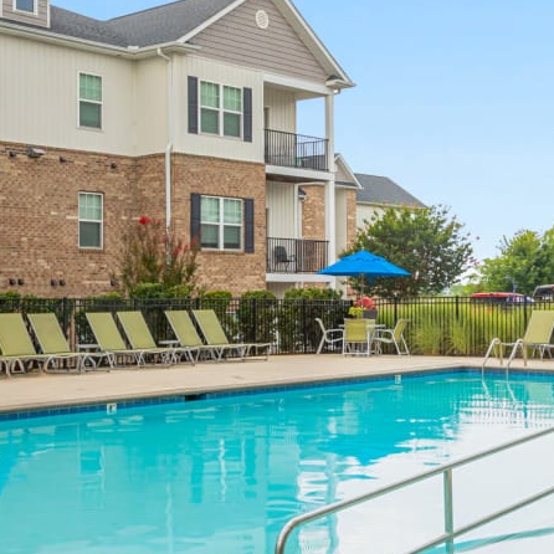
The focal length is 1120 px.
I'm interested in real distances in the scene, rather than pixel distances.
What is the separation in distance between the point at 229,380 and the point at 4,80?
9.86 metres

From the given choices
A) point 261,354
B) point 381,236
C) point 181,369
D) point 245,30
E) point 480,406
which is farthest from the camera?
point 381,236

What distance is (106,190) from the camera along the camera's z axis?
81.4 feet

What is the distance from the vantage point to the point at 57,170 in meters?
23.7

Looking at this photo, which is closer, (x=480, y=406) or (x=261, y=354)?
(x=480, y=406)

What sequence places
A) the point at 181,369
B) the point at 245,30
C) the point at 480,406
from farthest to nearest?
the point at 245,30 → the point at 181,369 → the point at 480,406

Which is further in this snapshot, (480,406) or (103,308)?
(103,308)

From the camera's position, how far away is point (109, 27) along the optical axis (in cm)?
2789

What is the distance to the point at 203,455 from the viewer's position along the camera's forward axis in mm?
11230

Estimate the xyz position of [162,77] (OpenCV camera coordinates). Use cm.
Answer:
(-258, -448, 2500)

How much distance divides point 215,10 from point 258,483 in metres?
18.3

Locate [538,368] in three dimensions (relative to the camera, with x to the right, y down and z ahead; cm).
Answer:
(446, 156, 1964)

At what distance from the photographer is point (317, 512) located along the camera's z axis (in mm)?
4993

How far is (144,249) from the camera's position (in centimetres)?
2329

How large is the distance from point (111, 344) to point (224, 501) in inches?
396

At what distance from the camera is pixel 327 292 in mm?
24269

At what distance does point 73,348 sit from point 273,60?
1064 centimetres

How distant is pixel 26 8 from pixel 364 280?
18115 mm

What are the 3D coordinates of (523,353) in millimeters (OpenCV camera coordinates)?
(4594, 1428, 21433)

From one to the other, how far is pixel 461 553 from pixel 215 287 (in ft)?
60.6

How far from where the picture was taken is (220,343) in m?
20.6

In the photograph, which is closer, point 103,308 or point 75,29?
point 103,308

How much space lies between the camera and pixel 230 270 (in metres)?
26.0
